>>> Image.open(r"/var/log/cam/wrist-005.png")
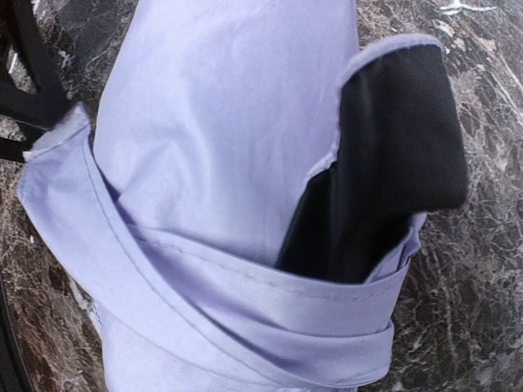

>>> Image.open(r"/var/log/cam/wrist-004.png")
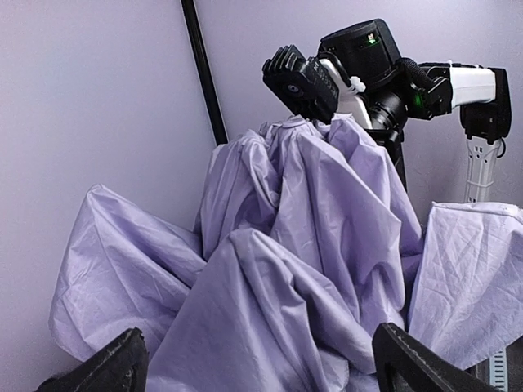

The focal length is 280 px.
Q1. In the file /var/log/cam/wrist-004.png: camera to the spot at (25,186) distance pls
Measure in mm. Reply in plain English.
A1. The camera is 435 millimeters from the spot at (25,186).

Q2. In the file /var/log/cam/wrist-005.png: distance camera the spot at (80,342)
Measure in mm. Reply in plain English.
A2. The spot at (80,342) sits about 113 millimeters away.

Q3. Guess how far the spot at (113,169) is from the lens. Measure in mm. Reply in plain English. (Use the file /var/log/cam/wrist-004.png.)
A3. Approximately 626 millimeters.

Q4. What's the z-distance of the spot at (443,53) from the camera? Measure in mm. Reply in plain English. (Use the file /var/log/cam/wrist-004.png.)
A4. The camera is 517 millimeters from the spot at (443,53).

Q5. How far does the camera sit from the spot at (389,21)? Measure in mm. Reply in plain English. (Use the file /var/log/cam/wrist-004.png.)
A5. Roughly 548 millimeters from the viewpoint.

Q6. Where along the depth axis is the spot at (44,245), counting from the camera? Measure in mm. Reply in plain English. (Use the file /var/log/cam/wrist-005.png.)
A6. It's 127 millimeters away.

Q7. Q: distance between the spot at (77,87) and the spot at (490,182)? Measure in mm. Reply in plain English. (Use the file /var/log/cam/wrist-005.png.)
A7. Looks like 247 millimeters.

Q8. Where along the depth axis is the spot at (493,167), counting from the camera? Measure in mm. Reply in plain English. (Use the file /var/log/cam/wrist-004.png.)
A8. 374 millimeters.

